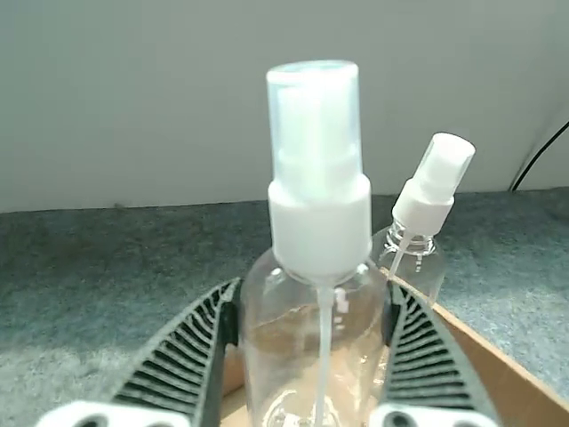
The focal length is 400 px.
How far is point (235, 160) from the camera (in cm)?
37.2
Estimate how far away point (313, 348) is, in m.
0.108
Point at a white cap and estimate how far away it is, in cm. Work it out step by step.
Position in the image: (425, 200)
Opposite edges: (409, 232), (457, 136)
Apparent size = sqrt((457 - 409)**2 + (232 - 136)**2) = 107 px
Physical size ~ 4.6 cm
Distance from the camera = focal length * physical size / apparent size = 400 * 4.6 / 107 = 17.2 cm
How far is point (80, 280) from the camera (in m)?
0.290
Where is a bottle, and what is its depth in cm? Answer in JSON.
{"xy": [324, 382], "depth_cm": 11.1}
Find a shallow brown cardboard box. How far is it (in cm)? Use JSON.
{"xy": [526, 404], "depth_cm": 20.0}
